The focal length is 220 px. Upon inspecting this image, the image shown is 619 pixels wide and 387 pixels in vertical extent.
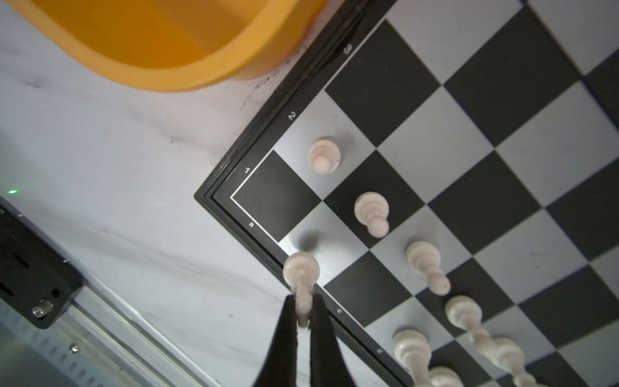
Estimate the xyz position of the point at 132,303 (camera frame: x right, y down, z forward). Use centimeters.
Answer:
(-14.2, 9.5, 18.1)

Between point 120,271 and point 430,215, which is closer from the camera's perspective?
point 430,215

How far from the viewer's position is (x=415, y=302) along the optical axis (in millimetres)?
120

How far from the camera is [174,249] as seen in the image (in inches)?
6.28

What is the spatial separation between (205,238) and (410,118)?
145 mm

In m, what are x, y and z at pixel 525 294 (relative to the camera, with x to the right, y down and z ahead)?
(0.114, 0.053, 0.110)

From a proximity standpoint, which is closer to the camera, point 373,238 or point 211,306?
point 373,238

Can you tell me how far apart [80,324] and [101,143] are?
0.554ft

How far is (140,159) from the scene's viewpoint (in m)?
0.145

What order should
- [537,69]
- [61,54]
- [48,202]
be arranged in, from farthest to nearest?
1. [48,202]
2. [61,54]
3. [537,69]

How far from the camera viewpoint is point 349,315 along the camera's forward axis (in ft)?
0.422

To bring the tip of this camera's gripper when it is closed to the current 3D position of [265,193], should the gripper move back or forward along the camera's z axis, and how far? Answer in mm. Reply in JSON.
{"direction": "forward", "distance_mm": 22}

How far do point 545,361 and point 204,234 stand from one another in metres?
0.212

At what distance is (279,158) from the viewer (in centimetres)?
11.0

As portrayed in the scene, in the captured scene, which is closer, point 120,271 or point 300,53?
point 300,53

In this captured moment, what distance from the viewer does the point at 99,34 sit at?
7.0 centimetres

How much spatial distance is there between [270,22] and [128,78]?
0.044 m

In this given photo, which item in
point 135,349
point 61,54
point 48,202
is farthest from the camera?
point 135,349

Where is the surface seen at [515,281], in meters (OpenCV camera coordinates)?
(0.108, 0.046, 0.109)

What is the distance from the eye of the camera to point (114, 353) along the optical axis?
0.661ft

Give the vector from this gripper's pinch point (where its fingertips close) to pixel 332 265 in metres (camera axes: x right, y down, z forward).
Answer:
(0.018, -0.007, 0.027)

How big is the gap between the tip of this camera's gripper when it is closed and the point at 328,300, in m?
0.040

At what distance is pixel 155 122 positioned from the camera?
0.447 ft

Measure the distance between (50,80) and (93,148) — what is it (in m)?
0.045

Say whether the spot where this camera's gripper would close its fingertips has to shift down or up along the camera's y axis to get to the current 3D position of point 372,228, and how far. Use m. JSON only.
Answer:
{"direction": "up", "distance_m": 0.033}

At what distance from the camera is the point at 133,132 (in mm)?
140

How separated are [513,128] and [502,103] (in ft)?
0.038
